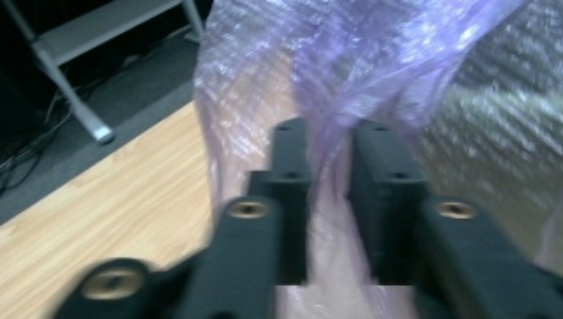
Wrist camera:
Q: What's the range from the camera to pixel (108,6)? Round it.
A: Around 182 centimetres
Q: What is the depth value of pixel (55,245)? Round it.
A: Around 37 centimetres
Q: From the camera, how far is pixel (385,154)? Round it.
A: Around 9 centimetres
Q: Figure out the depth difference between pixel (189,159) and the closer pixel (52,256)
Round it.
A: Around 6 centimetres
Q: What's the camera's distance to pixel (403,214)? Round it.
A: Around 8 centimetres
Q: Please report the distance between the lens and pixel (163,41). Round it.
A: Around 223 centimetres
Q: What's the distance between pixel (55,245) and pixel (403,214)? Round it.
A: Around 39 centimetres
